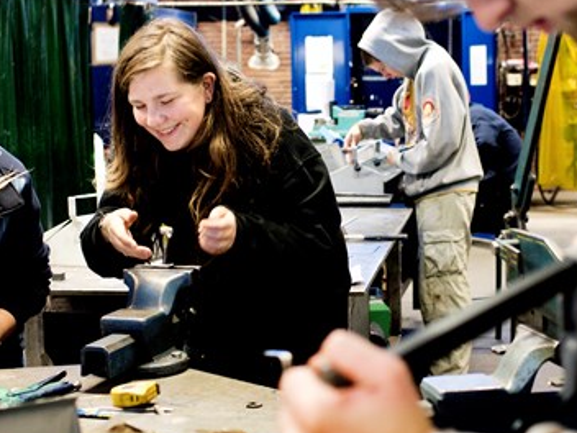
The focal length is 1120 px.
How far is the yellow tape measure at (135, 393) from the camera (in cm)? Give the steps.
Endpoints: (110, 398), (160, 391)
True span ≈ 8.7 cm
Span in pixels = √((160 - 110)² + (398 - 391)²) = 50 px
Depth = focal length · true span / span in pixels = 1120 · 8.7 / 50 = 194.9 cm
